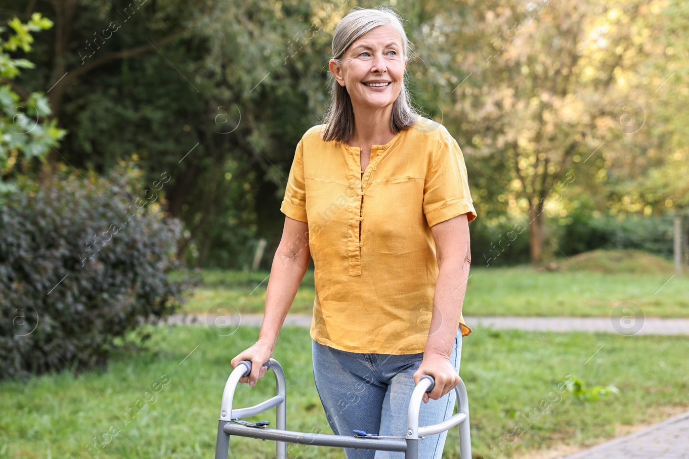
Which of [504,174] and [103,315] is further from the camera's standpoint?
[504,174]

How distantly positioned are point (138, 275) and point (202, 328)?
3.05 m

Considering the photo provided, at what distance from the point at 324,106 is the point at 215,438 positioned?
10160 millimetres

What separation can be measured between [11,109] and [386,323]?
17.3ft

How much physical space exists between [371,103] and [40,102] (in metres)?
5.15

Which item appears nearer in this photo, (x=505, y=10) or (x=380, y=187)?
(x=380, y=187)

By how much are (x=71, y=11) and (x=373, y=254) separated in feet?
49.3

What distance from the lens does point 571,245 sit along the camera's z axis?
91.5 feet

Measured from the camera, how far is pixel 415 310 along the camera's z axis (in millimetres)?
2436

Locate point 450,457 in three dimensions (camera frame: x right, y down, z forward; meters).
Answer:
(0.70, 1.51, 5.18)

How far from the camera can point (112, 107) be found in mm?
16251

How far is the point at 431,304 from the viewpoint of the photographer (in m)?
2.45

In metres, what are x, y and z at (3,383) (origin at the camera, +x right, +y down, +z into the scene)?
(-2.96, 1.34, 6.69)

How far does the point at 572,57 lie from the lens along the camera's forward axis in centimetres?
2301

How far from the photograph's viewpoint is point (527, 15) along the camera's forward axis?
2075 cm

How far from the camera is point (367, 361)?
249cm

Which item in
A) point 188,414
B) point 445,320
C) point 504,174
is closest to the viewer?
point 445,320

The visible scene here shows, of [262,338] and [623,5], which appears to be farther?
[623,5]

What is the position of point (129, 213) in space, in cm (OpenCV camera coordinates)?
(-223, -17, 798)

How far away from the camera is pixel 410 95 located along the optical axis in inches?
107

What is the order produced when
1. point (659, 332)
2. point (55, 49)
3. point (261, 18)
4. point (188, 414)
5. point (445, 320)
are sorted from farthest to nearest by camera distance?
point (55, 49), point (261, 18), point (659, 332), point (188, 414), point (445, 320)

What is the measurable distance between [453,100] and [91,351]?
46.1 feet

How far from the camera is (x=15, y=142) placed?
258 inches
